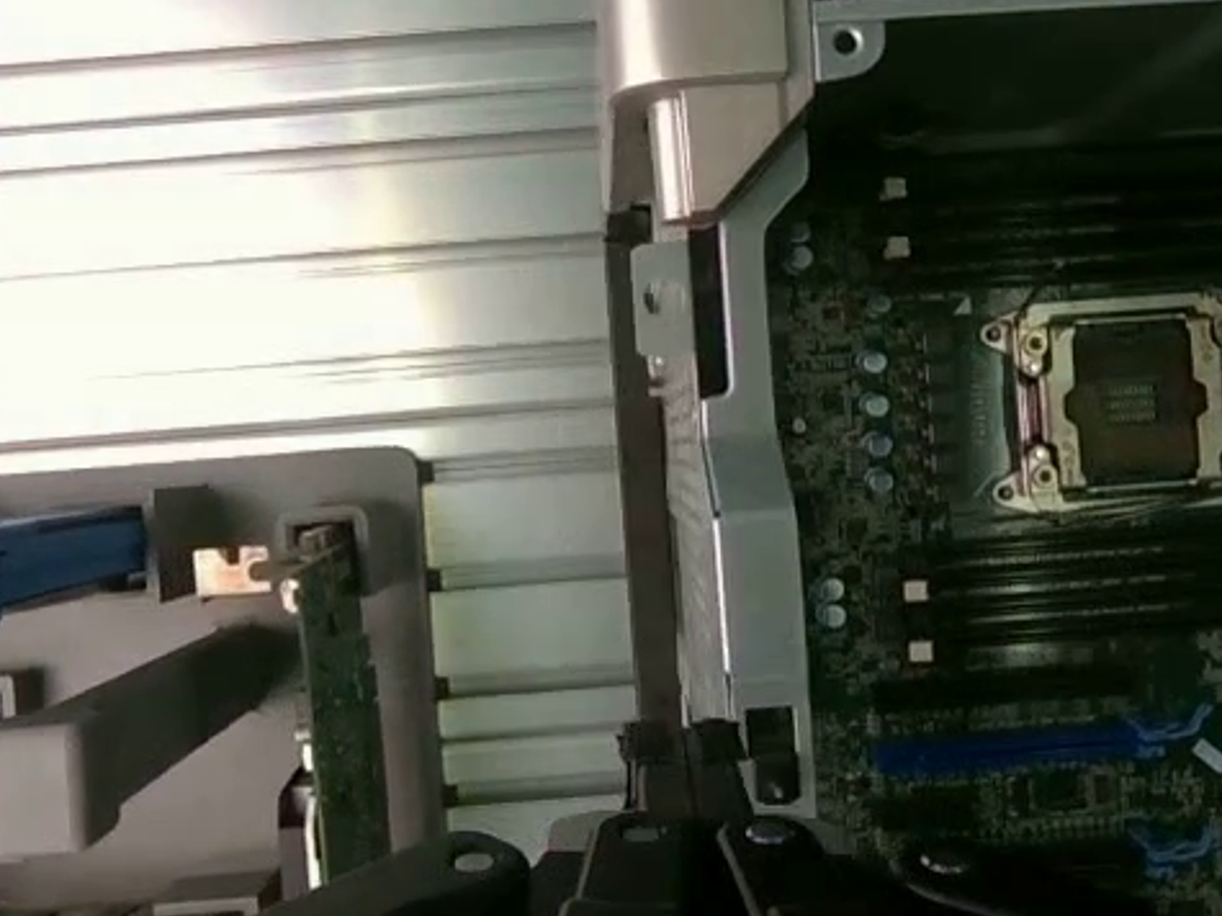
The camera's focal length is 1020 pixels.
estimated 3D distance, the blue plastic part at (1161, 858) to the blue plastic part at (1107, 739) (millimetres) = 48
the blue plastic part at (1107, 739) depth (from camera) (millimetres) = 347
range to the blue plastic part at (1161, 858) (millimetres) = 351
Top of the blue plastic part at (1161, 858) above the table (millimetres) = 17
